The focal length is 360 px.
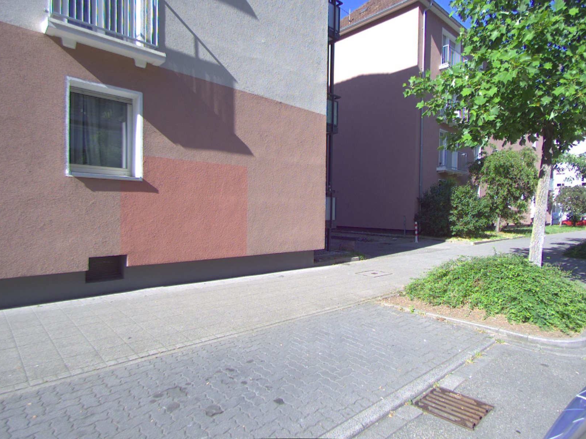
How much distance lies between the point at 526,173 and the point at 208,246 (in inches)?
762

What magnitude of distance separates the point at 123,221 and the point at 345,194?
17.6m

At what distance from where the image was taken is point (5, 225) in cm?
492

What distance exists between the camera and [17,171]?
4995 mm

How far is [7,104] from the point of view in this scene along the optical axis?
488 cm

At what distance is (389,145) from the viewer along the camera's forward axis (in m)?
20.1

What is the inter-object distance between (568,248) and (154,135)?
15796 millimetres

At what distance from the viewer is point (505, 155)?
1991 centimetres

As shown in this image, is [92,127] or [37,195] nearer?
[37,195]

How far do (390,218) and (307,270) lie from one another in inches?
504

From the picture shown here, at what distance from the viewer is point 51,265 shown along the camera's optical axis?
526 centimetres

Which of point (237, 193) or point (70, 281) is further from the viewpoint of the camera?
point (237, 193)

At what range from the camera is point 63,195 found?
537cm

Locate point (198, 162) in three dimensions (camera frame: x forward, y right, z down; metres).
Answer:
(6.78, -1.75, -1.02)

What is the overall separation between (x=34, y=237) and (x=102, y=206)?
98cm

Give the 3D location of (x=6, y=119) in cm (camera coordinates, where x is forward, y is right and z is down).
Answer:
(489, -383, -129)

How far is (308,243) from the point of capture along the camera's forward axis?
881 centimetres

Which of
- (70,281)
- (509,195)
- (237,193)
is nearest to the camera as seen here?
(70,281)

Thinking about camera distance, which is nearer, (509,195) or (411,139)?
(411,139)

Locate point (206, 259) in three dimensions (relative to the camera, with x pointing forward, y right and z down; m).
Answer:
(7.15, -1.68, 0.75)

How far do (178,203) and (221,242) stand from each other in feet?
3.75

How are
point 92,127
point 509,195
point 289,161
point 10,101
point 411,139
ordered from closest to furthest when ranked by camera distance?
1. point 10,101
2. point 92,127
3. point 289,161
4. point 411,139
5. point 509,195

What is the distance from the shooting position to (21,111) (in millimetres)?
5004
